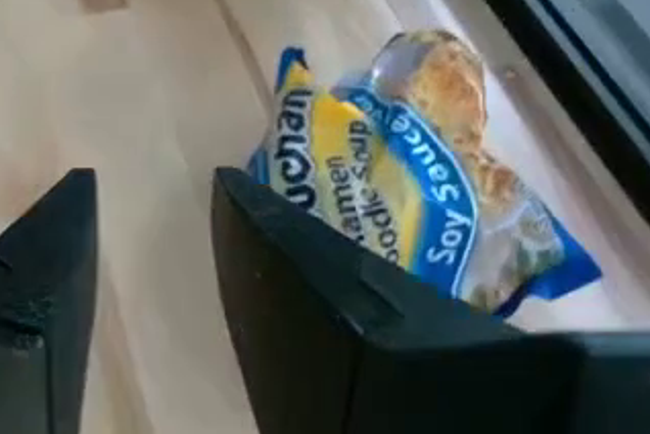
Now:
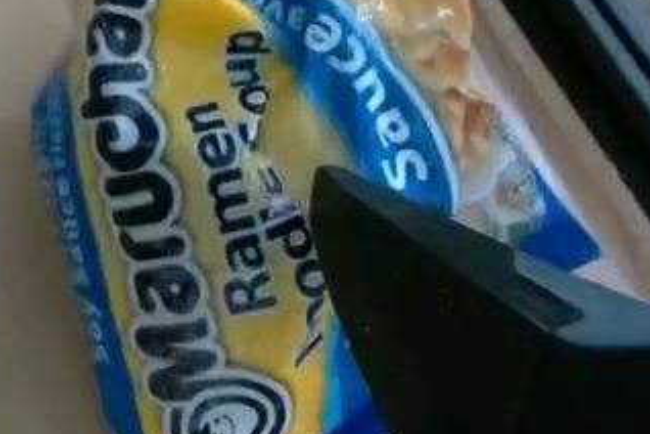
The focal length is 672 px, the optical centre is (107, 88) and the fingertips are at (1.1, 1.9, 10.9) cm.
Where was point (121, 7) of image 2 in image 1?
[294, 107]
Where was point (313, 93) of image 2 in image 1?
[394, 153]
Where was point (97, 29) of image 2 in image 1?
[282, 118]
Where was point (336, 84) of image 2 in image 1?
[406, 150]
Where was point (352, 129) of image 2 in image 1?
[415, 172]
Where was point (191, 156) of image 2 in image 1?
[326, 179]
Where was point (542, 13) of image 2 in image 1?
[591, 116]
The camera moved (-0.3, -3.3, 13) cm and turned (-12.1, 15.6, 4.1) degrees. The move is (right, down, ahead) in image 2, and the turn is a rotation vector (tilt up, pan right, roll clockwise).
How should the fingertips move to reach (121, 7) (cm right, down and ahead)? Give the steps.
Same point in image 1: (294, 107)
Lens distortion: small
Without the rotation = (294, 107) rotated by (12.1, -15.6, -4.1) degrees = (103, -42)
Disparity in y = -42 − 7 = -49 px
Pixels from centre = -42 − 88 = -130 px
Depth = (focal length × move down − pixels from centre × move ahead) ÷ disparity = (672 × (-3.3) − (-130) × 13) ÷ (-49) = (-2217.6 − (-1690)) ÷ (-49) = -527.6 ÷ (-49) = 10.8 cm
Right of the camera = (x − centre x) × depth ÷ focal length = (121 − 107) × 10.8 ÷ 672 = 0.2 cm
Down from the camera = (y − centre y) × depth ÷ focal length = (7 − 88) × 10.8 ÷ 672 = -1.3 cm
Offset = (right, down, depth) − fingertips = (0.2, -1.3, 10.8) − (1.1, 1.9, 10.9) = (-0.9, -3.2, -0.1) cm
Between the fingers? no
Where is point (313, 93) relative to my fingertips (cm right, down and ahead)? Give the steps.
Same point in image 1: (394, 153)
Lens distortion: small
Without the rotation = (394, 153) rotated by (12.1, -15.6, -4.1) degrees = (195, -3)
Disparity in x = 195 − 313 = -118 px
Pixels from centre = 195 − 107 = 88 px
Depth = (focal length × move right − pixels from centre × move ahead) ÷ disparity = (672 × (-0.3) − 88 × 13) ÷ (-118) = (-201.6 − 1144) ÷ (-118) = -1345.6 ÷ (-118) = 11.4 cm
Right of the camera = (x − centre x) × depth ÷ focal length = (313 − 107) × 11.4 ÷ 672 = 3.5 cm
Down from the camera = (y − centre y) × depth ÷ focal length = (93 − 88) × 11.4 ÷ 672 = 0.1 cm
Offset = (right, down, depth) − fingertips = (3.5, 0.1, 11.4) − (1.1, 1.9, 10.9) = (2.4, -1.8, 0.5) cm
Between the fingers? maybe
